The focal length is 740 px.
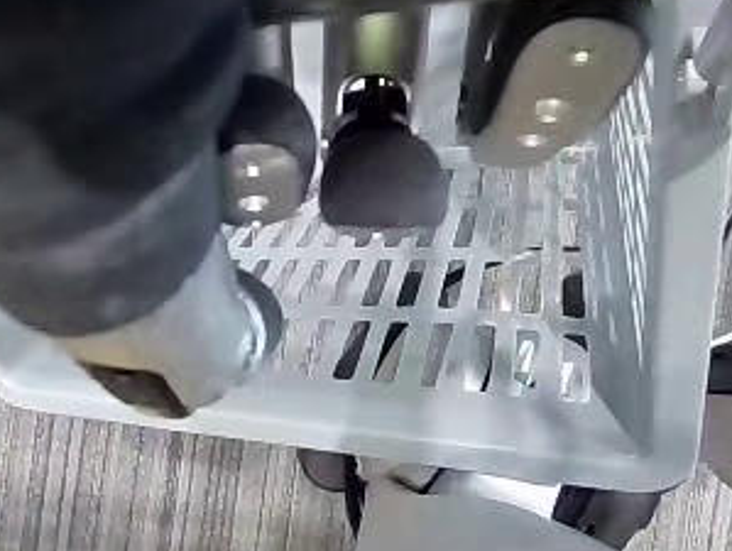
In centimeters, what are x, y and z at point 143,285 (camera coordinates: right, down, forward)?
(-2.3, 0.1, 7.6)

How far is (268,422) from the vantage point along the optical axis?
0.250 m

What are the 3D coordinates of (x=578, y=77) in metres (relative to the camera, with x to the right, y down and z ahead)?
(0.023, -0.022, 0.088)

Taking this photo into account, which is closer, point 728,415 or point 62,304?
point 62,304

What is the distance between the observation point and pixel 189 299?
0.085 meters

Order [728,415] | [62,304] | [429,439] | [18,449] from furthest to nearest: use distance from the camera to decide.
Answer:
[18,449] → [728,415] → [429,439] → [62,304]

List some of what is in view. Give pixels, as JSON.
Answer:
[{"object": "white slatted basket", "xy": [436, 348]}]

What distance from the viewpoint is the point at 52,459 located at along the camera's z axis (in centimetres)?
64.7

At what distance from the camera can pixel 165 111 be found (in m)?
0.061

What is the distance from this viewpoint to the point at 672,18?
0.368ft

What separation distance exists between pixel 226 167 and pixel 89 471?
2.089ft

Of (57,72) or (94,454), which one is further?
(94,454)

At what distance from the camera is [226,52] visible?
2.52 inches

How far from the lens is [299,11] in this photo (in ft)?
0.238

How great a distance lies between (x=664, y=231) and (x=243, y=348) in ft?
0.378

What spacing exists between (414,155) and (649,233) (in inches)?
3.59

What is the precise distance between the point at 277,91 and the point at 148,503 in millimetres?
641

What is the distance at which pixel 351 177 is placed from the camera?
0.120 metres
